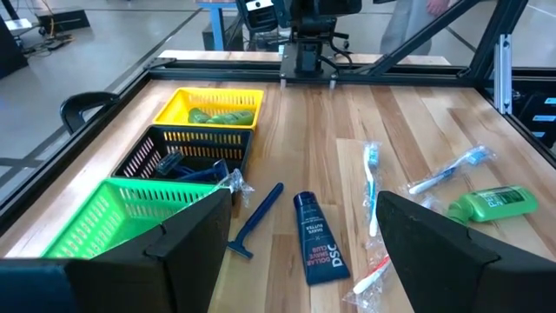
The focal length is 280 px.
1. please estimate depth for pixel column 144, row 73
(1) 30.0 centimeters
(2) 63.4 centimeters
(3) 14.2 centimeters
(2) 63.4 centimeters
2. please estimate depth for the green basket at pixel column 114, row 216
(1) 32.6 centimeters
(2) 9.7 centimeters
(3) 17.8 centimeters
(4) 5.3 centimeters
(1) 32.6 centimeters
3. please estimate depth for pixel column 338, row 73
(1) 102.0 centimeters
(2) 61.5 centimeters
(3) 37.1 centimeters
(2) 61.5 centimeters
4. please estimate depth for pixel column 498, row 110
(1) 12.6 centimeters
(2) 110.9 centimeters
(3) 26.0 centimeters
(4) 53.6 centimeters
(4) 53.6 centimeters
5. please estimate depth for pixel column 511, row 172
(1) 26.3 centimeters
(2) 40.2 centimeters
(2) 40.2 centimeters
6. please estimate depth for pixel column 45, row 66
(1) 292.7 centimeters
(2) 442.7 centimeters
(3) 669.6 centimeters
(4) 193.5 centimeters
(1) 292.7 centimeters
